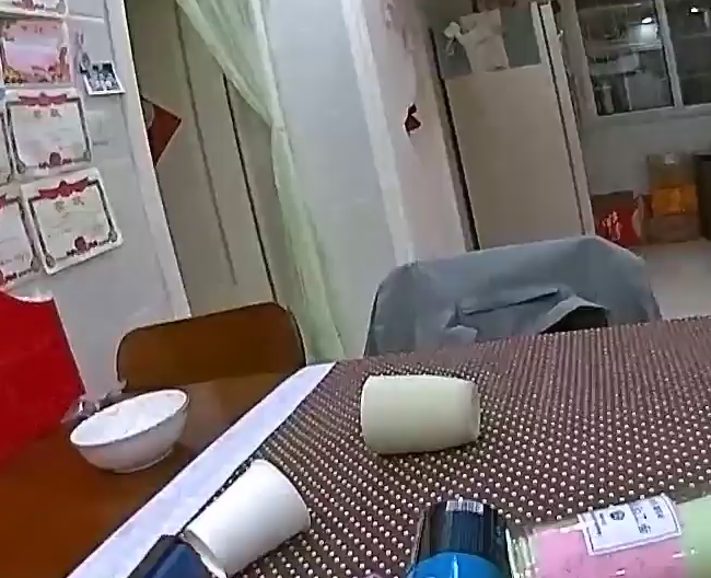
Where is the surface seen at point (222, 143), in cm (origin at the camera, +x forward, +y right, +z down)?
(261.5, -53.6, -57.4)

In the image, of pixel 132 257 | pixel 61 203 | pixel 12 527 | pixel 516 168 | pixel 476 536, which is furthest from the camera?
pixel 516 168

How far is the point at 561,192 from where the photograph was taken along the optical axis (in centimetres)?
387.6

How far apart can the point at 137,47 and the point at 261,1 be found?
1.735 ft

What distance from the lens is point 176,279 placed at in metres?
1.861

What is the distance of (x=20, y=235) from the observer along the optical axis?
1334 millimetres

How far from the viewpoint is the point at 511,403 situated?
70.5cm

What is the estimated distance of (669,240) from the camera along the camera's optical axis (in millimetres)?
4558

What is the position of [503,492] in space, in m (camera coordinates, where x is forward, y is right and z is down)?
(0.534, 0.121, 0.168)

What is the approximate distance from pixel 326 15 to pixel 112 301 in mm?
1510

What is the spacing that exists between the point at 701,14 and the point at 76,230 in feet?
15.562

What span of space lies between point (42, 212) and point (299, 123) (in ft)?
4.530

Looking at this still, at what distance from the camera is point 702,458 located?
1.599 ft

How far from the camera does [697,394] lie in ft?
1.982

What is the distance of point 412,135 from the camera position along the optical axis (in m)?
3.045

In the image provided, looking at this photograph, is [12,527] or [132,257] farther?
[132,257]

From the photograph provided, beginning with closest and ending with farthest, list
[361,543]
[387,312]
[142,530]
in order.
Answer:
[361,543], [142,530], [387,312]

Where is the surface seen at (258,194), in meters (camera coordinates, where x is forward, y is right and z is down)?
(2.648, -0.387, -0.374)

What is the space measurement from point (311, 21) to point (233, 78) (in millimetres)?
463

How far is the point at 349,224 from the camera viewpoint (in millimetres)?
2659

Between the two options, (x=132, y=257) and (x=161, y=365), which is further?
(x=132, y=257)

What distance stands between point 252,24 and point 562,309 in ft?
6.182

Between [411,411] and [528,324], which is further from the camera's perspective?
[528,324]
